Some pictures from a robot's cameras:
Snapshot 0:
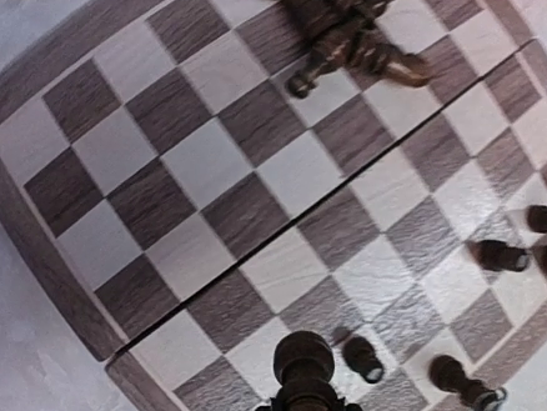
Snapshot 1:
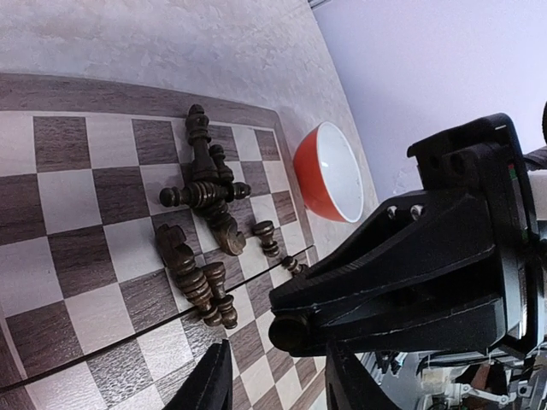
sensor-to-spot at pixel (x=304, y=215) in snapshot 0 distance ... 20.4 centimeters.
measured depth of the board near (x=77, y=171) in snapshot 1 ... 12.9 centimeters.
